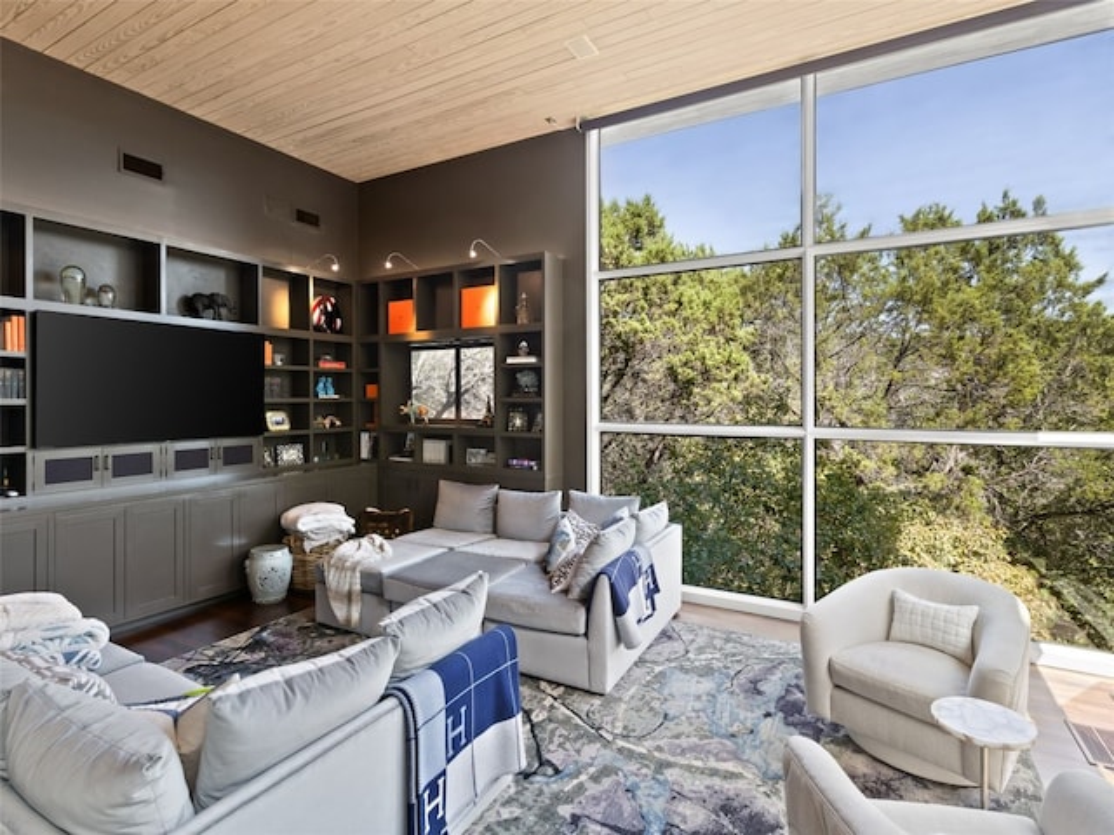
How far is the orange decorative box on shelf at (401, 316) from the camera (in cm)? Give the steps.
Edge pixels: (401, 299), (401, 335)
Physical size ≈ 34.0 cm
Apparent size = 335 − 299 = 36 px
Focal length ≈ 590 px
Depth = focal length × physical size ÷ apparent size = 590 × 34.0 ÷ 36 = 557.2 cm
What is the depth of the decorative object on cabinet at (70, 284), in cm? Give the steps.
Edge pixels: (72, 265), (72, 304)
Physical size ≈ 25.0 cm
Apparent size = 304 − 265 = 39 px
Depth = focal length × physical size ÷ apparent size = 590 × 25.0 ÷ 39 = 378.2 cm
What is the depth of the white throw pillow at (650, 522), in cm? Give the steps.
Edge pixels: (666, 501), (636, 543)
Physical size ≈ 32.9 cm
Apparent size = √((666 − 636)² + (543 − 501)²) = 52 px
Depth = focal length × physical size ÷ apparent size = 590 × 32.9 ÷ 52 = 373.3 cm
